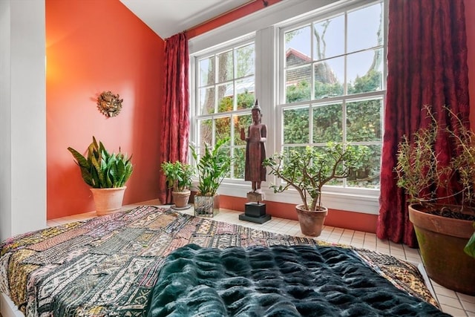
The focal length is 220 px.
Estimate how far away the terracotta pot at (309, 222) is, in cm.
175.5
